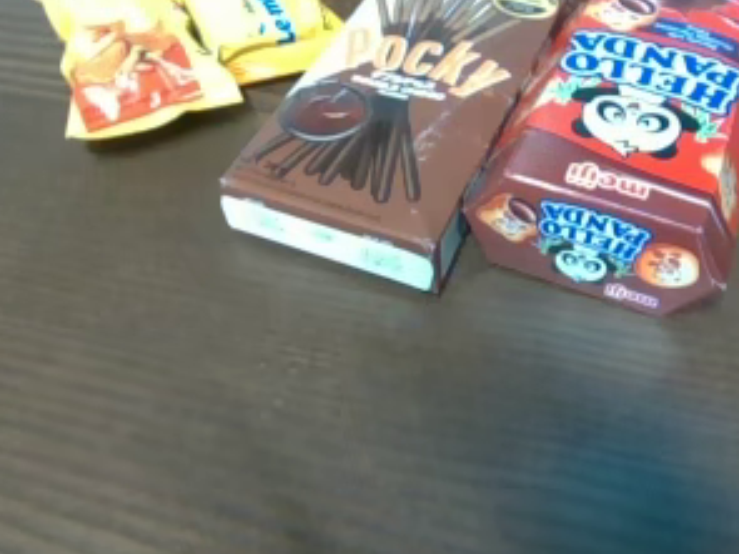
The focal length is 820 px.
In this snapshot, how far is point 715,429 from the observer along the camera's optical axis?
0.768 feet

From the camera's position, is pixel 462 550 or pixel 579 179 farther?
pixel 579 179

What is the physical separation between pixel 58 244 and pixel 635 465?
20.2 centimetres

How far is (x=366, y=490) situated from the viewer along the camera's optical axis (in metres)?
0.224

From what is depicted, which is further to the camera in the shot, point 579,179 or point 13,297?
point 13,297

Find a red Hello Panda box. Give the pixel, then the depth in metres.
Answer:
(630, 134), 0.252 metres

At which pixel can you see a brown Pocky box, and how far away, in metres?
(366,124), 0.280 metres

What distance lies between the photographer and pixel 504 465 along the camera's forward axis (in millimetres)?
229

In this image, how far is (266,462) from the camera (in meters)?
0.230

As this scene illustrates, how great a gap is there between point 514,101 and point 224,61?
11.7cm

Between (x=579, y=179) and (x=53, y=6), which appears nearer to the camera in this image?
(x=579, y=179)

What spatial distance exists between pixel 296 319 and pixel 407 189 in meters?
0.054

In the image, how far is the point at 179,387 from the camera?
246 mm

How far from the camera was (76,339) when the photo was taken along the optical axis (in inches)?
10.17

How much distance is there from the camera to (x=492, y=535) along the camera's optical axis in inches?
8.48

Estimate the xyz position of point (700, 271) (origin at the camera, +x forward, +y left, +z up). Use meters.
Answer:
(0.243, -0.097, 0.001)

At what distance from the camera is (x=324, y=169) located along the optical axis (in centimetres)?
26.7

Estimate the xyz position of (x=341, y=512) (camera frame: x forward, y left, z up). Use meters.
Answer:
(0.220, 0.008, -0.064)
